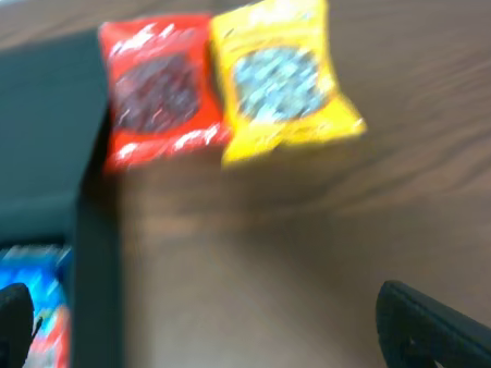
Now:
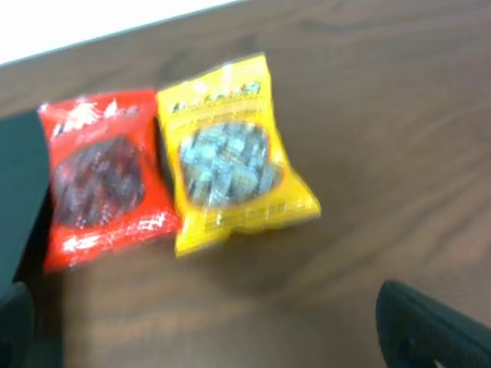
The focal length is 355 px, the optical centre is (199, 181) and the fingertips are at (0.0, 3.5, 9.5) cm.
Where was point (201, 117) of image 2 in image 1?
[255, 41]
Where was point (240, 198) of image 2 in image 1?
[288, 116]
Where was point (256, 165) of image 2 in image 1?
[305, 87]
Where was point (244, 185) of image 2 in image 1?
[293, 104]
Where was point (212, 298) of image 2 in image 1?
[252, 204]
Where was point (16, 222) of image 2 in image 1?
[82, 125]
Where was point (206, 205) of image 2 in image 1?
[255, 120]
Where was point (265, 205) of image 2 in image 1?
[311, 123]
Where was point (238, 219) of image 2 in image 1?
[285, 134]
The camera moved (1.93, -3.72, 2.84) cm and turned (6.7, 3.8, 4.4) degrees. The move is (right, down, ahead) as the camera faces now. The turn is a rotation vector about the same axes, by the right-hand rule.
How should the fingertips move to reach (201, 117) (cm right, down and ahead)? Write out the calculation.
Same point in image 1: (255, 41)
Lens distortion: small
Corrected for the turn = (255, 41) rotated by (-6.7, -3.8, -4.4) degrees = (221, 85)
Shift in y = 85 - 117 = -32 px
Pixels from centre = 85 - 181 = -96 px
Depth = (focal length × move down - pixels from centre × move ahead) / shift = (355 × (-3.72) - (-96) × 2.84) / (-32) = (-1320.6 - (-272.64)) / (-32) = -1047.96 / (-32) = 32.7 cm
Right of the camera = (x - centre x) × depth / focal length = (201 - 199) × 32.7 / 355 = 0.2 cm
Down from the camera = (y - centre y) × depth / focal length = (117 - 181) × 32.7 / 355 = -5.9 cm
From the fingertips = (right, down, depth) - fingertips = (0.2, -5.9, 32.7) - (0.0, 3.5, 9.5) = (0.2, -9.4, 23.2) cm
Would closing now pinch that exact spot? no
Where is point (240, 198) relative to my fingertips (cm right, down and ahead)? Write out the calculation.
Same point in image 1: (288, 116)
Lens distortion: small
Corrected for the turn = (288, 116) rotated by (-6.7, -3.8, -4.4) degrees = (259, 153)
Shift in y = 153 - 198 = -45 px
Pixels from centre = 153 - 181 = -28 px
Depth = (focal length × move down - pixels from centre × move ahead) / shift = (355 × (-3.72) - (-28) × 2.84) / (-45) = (-1320.6 - (-79.52)) / (-45) = -1241.08 / (-45) = 27.6 cm
Right of the camera = (x - centre x) × depth / focal length = (240 - 199) × 27.6 / 355 = 3.2 cm
Down from the camera = (y - centre y) × depth / focal length = (198 - 181) × 27.6 / 355 = 1.3 cm
From the fingertips = (right, down, depth) - fingertips = (3.2, 1.3, 27.6) - (0.0, 3.5, 9.5) = (3.2, -2.2, 18.1) cm
Would closing now pinch that exact spot? no
